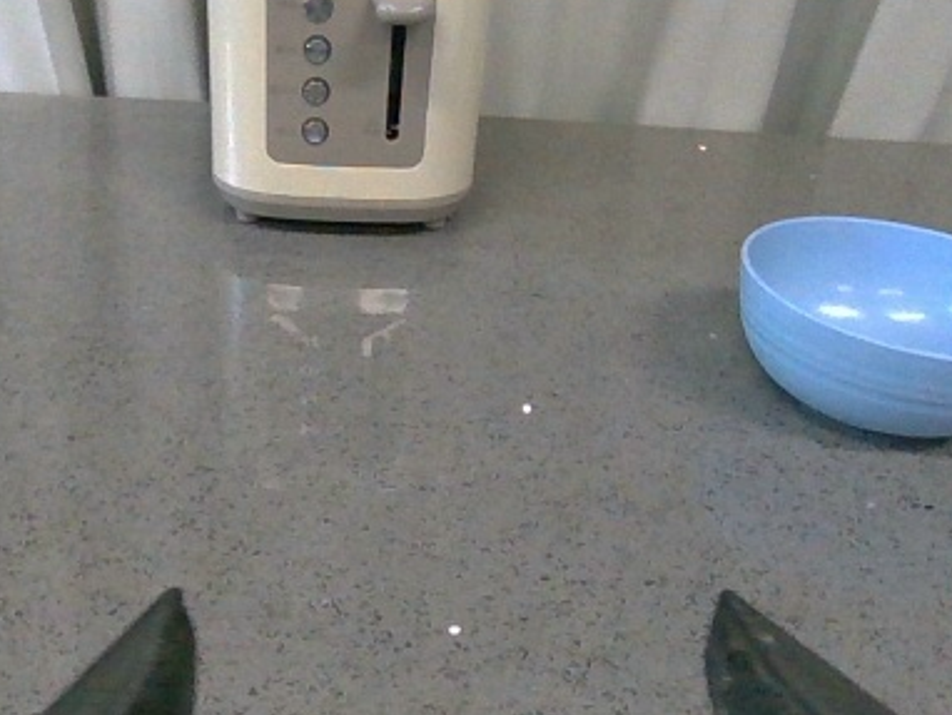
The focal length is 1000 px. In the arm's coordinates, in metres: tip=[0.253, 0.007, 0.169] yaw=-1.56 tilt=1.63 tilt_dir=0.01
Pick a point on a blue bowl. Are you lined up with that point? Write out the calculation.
Blue bowl: at (863, 345)
Where the gripper would land if lowered vertically: below the image
Error right in the image: about 0.185 m
Error up in the image: about 0.252 m
Image right, in the arm's axes = (cos(yaw), sin(yaw)) = (cos(-1.56), sin(-1.56)) = (0.011, -1.000)
Image up, in the arm's axes = (-sin(yaw), cos(yaw)) = (1.000, 0.011)
Move = error right * image right + error up * image up = 0.185 * (0.011, -1.000) + 0.252 * (1.000, 0.011) = (0.254, -0.182) m
New position = tip + move = (0.253, 0.007) + (0.254, -0.182) = (0.507, -0.175) m
Distance to move = sqrt(0.254^2 + (-0.182)^2) = 0.312 m
Lined up (within 0.02 m)? 0.312 >= 0.02, so no
